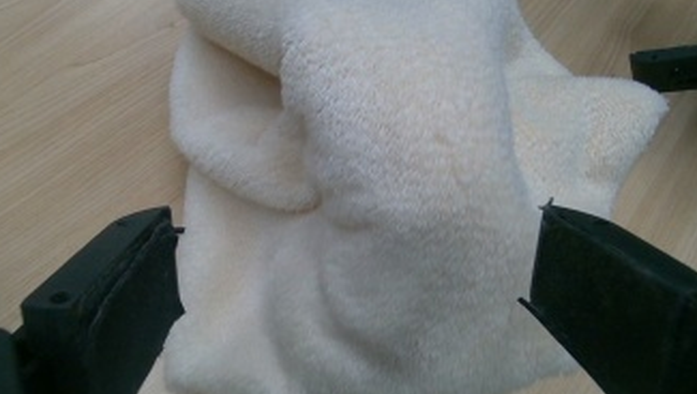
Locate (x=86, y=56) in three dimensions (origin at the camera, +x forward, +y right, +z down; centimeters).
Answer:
(23.8, -14.0, -7.5)

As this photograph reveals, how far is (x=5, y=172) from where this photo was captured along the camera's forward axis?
0.20m

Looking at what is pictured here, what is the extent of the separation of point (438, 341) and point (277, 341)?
2.17 inches

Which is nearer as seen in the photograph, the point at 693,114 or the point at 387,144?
the point at 387,144

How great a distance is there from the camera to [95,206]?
0.669 ft

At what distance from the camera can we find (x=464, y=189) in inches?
5.13

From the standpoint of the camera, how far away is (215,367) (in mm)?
169

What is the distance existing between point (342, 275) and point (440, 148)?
0.05 metres

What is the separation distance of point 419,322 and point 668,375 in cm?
7.7

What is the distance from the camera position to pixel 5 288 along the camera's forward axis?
18.2cm

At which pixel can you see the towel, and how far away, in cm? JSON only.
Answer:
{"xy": [389, 110], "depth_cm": 13.1}

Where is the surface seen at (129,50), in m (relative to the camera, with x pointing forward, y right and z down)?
(0.245, -0.119, -0.080)

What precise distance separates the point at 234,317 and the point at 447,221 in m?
0.09

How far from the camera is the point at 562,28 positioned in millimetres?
313

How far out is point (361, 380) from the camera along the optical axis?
0.483ft

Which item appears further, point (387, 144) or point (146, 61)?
point (146, 61)

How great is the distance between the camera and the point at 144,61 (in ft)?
0.80

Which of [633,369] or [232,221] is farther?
[232,221]
